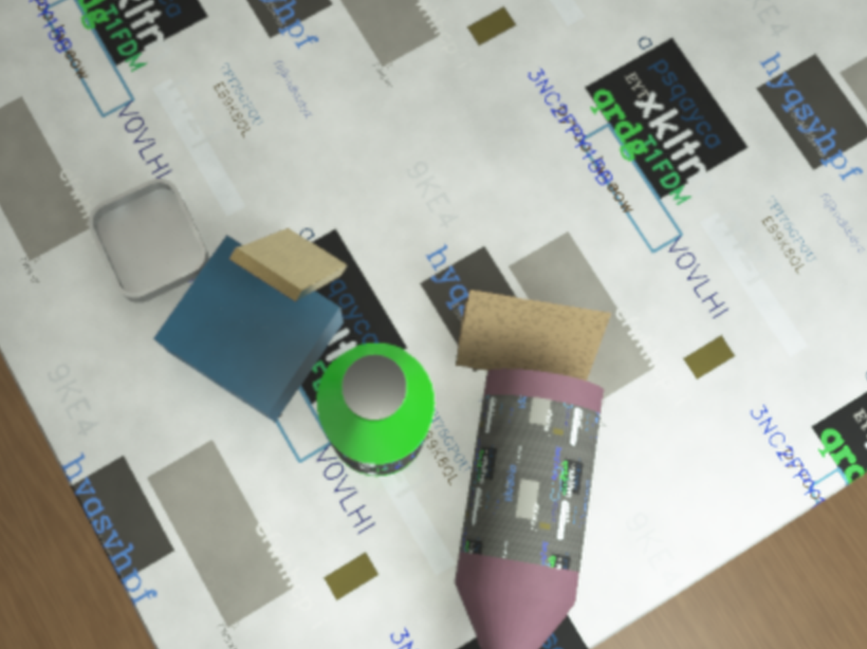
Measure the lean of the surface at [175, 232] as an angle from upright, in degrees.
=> 90°
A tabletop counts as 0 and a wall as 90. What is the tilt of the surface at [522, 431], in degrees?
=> 20°
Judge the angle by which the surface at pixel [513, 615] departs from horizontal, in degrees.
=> 32°
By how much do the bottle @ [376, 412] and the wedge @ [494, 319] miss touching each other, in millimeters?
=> 31 mm
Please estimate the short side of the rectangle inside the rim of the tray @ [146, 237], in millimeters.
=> 54 mm
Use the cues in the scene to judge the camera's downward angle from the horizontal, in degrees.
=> 79°
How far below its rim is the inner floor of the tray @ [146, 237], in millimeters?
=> 14 mm
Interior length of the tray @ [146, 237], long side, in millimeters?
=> 61 mm
